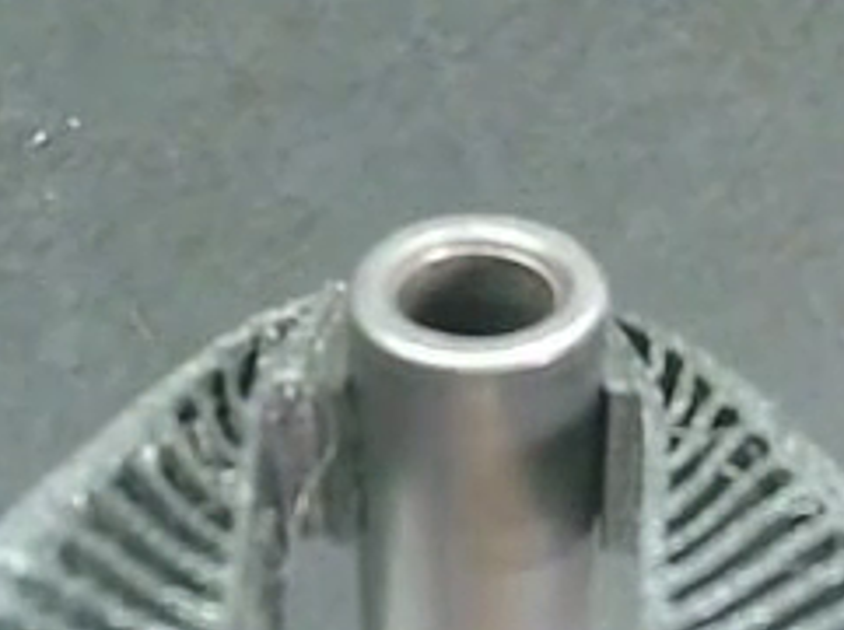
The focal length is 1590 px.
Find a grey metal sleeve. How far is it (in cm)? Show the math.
Pixel: (474, 456)
Endpoints: (358, 470), (600, 470)
Size in the image = 600 − 358 = 242 px
True size ≈ 1.9 cm
Depth = focal length × true size / size in the image = 1590 × 1.9 / 242 = 12.5 cm
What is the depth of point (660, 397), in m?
0.121
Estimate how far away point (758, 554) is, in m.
0.101
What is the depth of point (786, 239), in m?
0.263
